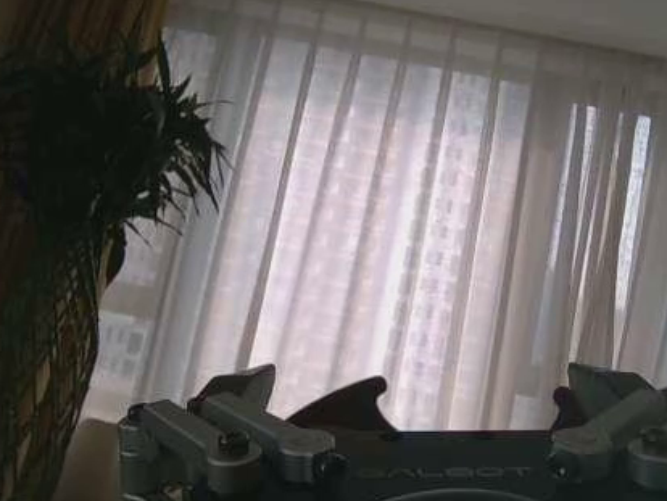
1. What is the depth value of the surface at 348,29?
The z-distance from the camera to the surface at 348,29 is 104 inches.
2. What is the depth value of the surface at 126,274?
The z-distance from the camera to the surface at 126,274 is 102 inches.
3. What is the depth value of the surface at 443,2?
The z-distance from the camera to the surface at 443,2 is 91 inches.
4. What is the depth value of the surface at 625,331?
The z-distance from the camera to the surface at 625,331 is 94 inches.
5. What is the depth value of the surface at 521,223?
The z-distance from the camera to the surface at 521,223 is 97 inches.
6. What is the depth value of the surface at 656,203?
The z-distance from the camera to the surface at 656,203 is 97 inches.
